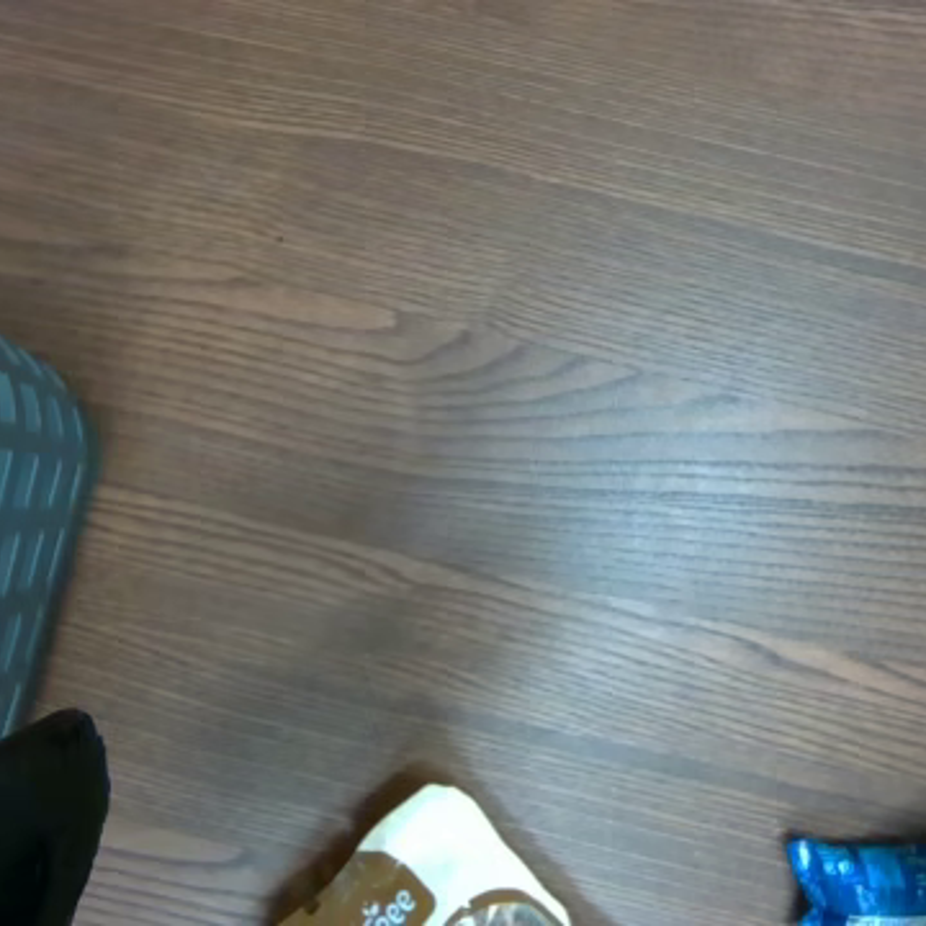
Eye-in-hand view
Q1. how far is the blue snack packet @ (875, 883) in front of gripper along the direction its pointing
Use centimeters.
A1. It's 21.3 centimeters.

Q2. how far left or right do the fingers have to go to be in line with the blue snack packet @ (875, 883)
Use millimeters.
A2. About 172 millimeters to the right.

